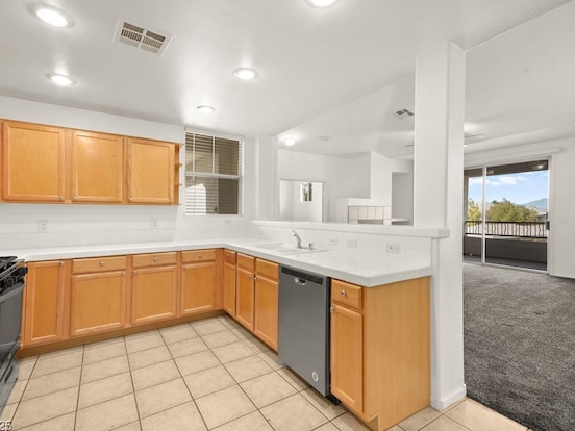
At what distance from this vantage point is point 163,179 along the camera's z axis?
3.61m

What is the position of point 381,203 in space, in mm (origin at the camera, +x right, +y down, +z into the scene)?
(2245, -285, 7165)

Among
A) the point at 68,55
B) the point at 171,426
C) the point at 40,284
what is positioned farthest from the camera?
the point at 40,284

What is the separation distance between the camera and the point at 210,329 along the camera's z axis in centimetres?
334

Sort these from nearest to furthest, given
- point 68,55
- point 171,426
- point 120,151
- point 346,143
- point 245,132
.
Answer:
point 171,426 < point 68,55 < point 120,151 < point 245,132 < point 346,143

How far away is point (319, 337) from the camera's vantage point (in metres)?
2.08

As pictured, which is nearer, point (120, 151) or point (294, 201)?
point (120, 151)

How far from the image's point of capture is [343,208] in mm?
6829

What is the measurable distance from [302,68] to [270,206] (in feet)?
8.14

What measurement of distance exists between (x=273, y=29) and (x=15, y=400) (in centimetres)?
305

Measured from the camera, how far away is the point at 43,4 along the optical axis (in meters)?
1.71

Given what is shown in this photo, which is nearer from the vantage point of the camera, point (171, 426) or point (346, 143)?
point (171, 426)

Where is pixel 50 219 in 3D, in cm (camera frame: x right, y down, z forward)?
(-256, 4, 324)

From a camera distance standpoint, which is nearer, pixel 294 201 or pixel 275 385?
pixel 275 385

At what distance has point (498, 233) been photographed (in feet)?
25.6

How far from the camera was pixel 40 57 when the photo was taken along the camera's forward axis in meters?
2.28

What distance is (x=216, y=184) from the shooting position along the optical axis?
14.4 ft

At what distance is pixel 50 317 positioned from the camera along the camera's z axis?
8.94ft

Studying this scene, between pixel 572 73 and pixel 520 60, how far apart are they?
2.55 feet

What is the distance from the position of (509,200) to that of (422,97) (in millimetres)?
6687

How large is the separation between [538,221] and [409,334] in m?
7.26

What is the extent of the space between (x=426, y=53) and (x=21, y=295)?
3504 millimetres

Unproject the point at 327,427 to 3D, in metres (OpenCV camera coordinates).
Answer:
(0.25, 1.29, 1.83)
